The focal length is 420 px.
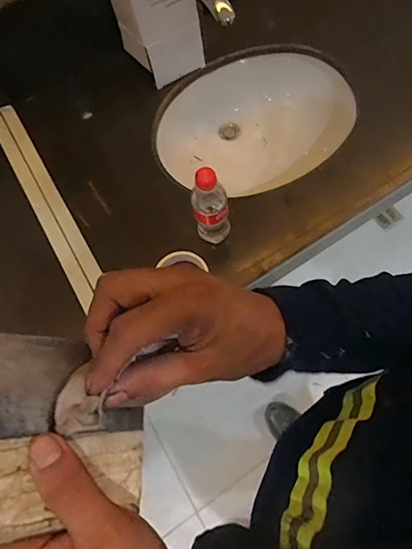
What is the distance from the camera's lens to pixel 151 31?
728 mm

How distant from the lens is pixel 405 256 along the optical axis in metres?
1.549

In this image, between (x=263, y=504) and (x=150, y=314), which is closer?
(x=150, y=314)

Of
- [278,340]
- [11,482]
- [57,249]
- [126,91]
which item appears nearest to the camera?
[11,482]

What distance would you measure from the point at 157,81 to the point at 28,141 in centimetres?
28.5

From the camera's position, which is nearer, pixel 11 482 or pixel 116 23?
pixel 11 482

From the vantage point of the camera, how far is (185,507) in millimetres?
1419

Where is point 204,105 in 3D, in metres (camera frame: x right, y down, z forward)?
(-0.003, -0.424, 1.010)

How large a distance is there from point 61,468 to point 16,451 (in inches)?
1.02

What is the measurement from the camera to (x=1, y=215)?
81.4 cm

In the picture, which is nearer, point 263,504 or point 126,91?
point 263,504

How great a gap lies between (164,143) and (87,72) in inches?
8.97

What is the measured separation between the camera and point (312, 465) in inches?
14.03

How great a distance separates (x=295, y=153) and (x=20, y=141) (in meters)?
0.612

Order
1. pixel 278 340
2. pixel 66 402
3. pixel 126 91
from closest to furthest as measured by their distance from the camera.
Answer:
pixel 66 402
pixel 278 340
pixel 126 91

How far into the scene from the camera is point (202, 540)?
461mm

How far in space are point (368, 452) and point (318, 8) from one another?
125.3cm

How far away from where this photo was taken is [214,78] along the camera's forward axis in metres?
0.961

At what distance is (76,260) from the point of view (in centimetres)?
75.9

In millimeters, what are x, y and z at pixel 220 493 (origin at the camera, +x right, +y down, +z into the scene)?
(50, 647, 1365)

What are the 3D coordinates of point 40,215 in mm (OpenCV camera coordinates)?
(-303, -113, 795)

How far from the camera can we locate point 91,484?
0.235 meters

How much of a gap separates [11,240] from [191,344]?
2.069 ft
